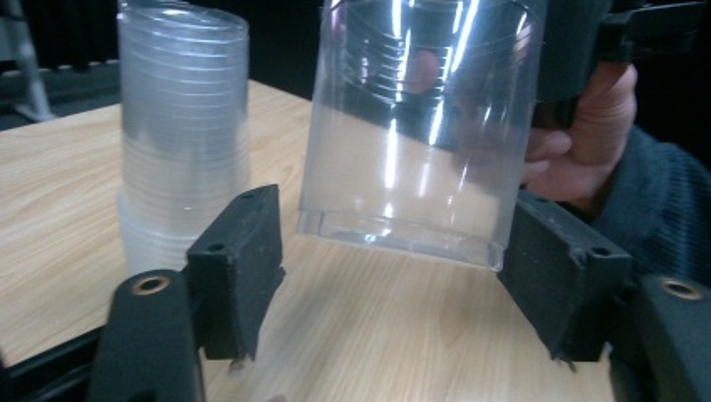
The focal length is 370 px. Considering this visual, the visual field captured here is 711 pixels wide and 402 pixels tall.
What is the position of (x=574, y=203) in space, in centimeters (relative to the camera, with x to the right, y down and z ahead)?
(13.7, 0.1, 22.8)

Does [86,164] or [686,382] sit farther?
[86,164]

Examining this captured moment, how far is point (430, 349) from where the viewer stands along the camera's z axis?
0.262 meters

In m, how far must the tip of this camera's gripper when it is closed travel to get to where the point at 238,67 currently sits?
0.100

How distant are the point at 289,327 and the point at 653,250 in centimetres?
24.3

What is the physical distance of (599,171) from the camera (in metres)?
0.214

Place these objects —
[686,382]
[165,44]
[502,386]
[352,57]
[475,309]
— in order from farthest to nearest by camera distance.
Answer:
[475,309], [502,386], [165,44], [352,57], [686,382]

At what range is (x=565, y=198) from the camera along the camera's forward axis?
0.724ft

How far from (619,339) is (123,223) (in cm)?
19.8

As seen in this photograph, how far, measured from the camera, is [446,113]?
0.248 ft

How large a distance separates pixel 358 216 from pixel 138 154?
0.424 feet

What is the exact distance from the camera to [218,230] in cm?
8.0

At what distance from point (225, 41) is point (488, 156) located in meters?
0.120

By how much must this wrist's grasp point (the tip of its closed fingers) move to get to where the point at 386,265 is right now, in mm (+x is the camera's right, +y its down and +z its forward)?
(18, 50, 214)

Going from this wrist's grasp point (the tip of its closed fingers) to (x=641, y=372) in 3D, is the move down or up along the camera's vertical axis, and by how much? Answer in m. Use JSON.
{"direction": "down", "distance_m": 0.022}

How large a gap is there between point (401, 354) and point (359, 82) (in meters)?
0.222

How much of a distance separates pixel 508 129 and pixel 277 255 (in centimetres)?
6.4

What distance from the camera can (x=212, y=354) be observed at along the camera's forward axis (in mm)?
76

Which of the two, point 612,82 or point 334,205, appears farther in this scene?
point 612,82

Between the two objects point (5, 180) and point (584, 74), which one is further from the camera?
point (5, 180)

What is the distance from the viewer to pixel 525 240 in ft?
0.288

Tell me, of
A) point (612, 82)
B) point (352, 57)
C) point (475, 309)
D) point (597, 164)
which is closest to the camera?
point (352, 57)

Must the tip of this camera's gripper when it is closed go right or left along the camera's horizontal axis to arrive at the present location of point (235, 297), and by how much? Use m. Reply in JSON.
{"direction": "left", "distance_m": 0.033}

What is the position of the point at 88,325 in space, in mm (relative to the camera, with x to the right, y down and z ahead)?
(-164, 76, 221)

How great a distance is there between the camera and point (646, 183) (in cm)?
22.0

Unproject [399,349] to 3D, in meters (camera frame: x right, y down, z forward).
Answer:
(0.031, 0.104, 0.256)

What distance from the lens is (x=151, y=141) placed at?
0.156m
